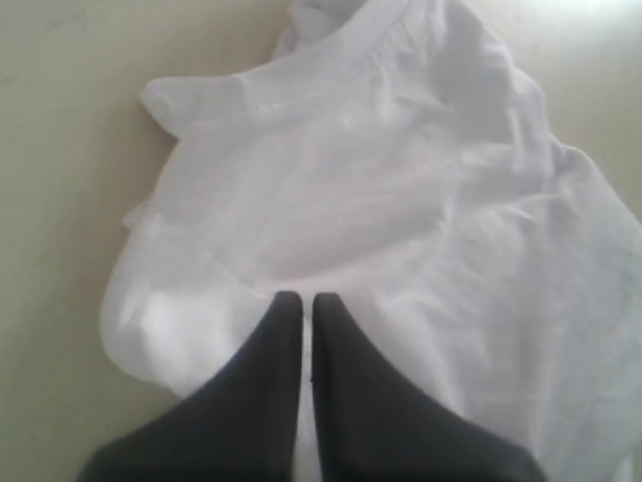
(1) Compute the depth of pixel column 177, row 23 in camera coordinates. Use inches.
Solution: 9.3 inches
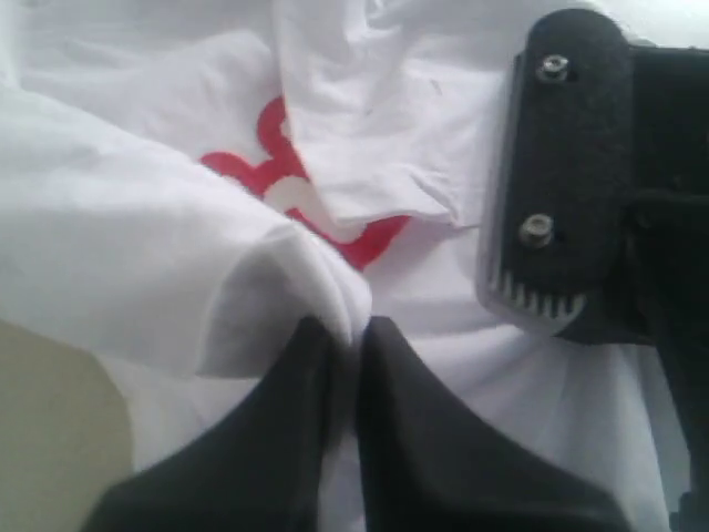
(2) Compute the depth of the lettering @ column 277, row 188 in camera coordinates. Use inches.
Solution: 9.3 inches
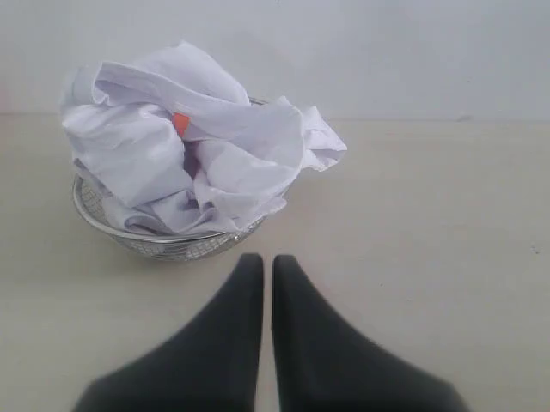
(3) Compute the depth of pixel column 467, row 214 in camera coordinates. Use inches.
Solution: 18.8 inches
